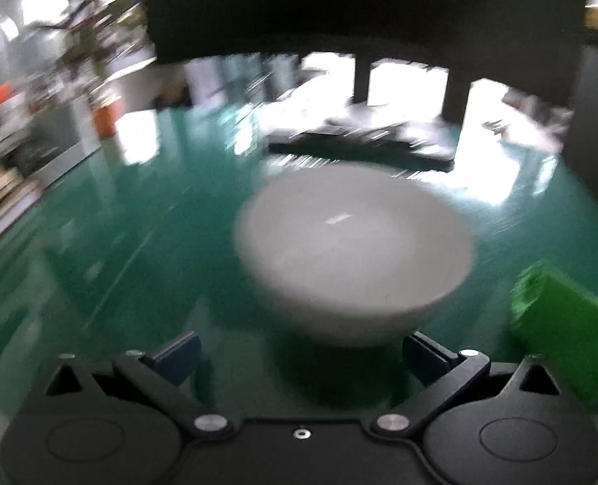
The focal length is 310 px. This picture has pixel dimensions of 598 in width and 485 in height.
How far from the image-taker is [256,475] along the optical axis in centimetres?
4.1

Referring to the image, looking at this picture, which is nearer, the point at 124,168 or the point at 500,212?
the point at 500,212

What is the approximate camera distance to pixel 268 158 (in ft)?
1.020

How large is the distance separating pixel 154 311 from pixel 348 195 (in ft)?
0.443

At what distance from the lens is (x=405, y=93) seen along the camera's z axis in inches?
27.68

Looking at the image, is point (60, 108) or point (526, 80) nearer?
point (526, 80)

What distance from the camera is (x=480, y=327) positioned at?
158 mm

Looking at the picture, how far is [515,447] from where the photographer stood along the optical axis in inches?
1.53

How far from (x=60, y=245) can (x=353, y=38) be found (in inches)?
14.08

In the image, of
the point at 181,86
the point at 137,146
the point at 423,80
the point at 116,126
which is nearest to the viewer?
the point at 137,146

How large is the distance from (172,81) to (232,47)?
5.538 ft

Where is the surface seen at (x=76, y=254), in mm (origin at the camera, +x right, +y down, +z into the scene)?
(-186, 7, 212)

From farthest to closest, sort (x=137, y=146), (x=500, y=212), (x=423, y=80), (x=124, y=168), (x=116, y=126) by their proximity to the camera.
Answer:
1. (x=423, y=80)
2. (x=116, y=126)
3. (x=137, y=146)
4. (x=124, y=168)
5. (x=500, y=212)

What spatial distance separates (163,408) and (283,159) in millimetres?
276

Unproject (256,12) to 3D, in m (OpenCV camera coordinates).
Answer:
(-0.048, -0.258, 0.275)

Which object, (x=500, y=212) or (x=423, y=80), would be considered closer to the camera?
(x=500, y=212)

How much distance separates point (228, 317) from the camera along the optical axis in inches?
6.64

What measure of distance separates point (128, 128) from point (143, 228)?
311mm

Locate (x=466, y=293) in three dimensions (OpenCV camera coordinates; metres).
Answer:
(0.108, 0.032, 0.178)

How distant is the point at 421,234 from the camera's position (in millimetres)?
154

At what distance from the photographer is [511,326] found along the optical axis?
0.511ft

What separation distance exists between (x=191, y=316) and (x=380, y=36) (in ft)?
1.053

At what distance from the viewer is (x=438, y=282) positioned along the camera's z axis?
129mm
